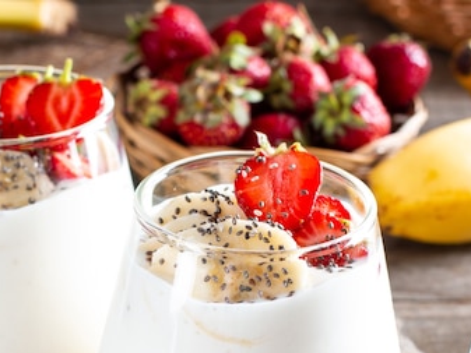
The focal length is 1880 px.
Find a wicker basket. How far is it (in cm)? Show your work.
Location: (168, 149)
Opposite edges: (123, 138), (411, 138)
Size in the image = 411 - 123 = 288 px
Actual size ≈ 10.6 cm
Distance = focal length × actual size / size in the image = 1880 × 10.6 / 288 = 69.2 cm
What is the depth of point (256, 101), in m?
0.680
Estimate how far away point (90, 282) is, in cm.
56.3
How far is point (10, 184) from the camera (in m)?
0.545
